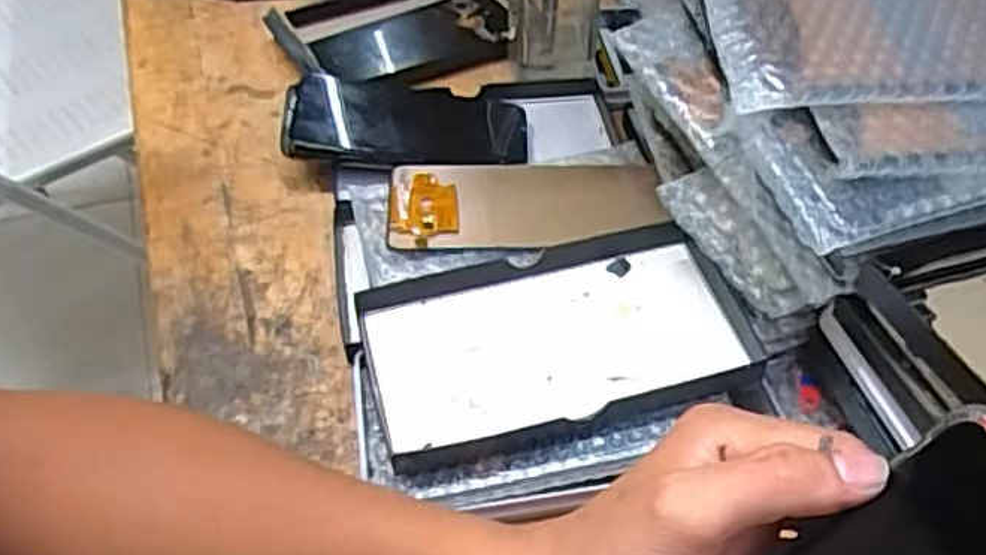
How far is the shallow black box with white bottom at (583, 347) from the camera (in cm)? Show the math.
Opposite edges: (370, 387), (720, 297)
Real size ≈ 17.8 cm
Size in pixels = sqrt((720 - 370)^2 + (387 - 297)^2) = 361 px
Focal length ≈ 870 px
Distance from the camera = focal length * real size / size in pixels = 870 * 17.8 / 361 = 42.9 cm
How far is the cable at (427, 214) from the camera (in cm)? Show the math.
Opposite edges: (423, 170), (423, 249)
Real size ≈ 4.4 cm
Size in pixels = 249 - 170 = 79 px
Distance from the camera = focal length * real size / size in pixels = 870 * 4.4 / 79 = 48.5 cm
